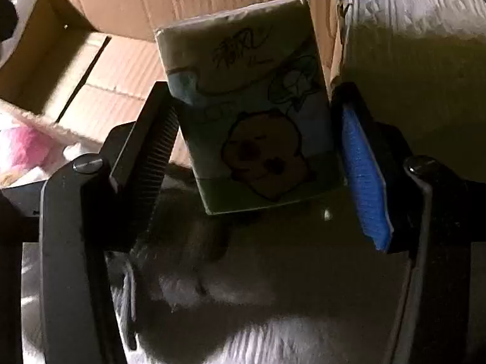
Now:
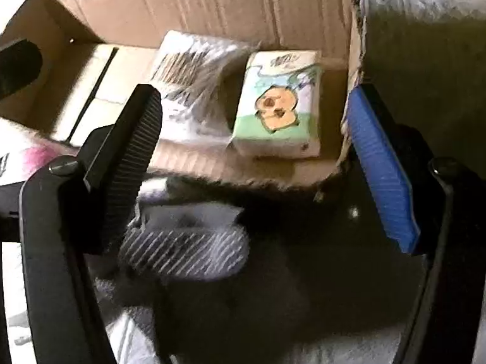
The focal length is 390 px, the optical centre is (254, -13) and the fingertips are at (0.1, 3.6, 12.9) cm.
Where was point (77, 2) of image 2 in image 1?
out of view
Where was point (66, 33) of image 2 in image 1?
[61, 18]
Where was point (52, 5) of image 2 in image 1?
out of view
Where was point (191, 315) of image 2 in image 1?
[164, 300]
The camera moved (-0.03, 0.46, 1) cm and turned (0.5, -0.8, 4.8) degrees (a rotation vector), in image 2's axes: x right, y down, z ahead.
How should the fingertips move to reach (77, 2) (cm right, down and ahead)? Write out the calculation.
Same point in image 1: out of view, so can't triangulate
Depth ≈ 30.0 cm
Right of the camera ≈ -14.7 cm
Down from the camera ≈ 1.2 cm
Offset = (right, down, depth) - fingertips = (-14.7, 1.2, 30.0) - (0.1, 3.6, 12.9) = (-14.8, -2.4, 17.1) cm
Between the fingers? no
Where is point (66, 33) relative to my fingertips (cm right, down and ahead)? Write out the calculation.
Same point in image 1: (61, 18)
Lens distortion: too large to triangulate
Depth ≈ 32.6 cm
Right of the camera ≈ -17.2 cm
Down from the camera ≈ 4.2 cm
Offset = (right, down, depth) - fingertips = (-17.2, 4.2, 32.6) - (0.1, 3.6, 12.9) = (-17.3, 0.6, 19.7) cm
Between the fingers? no
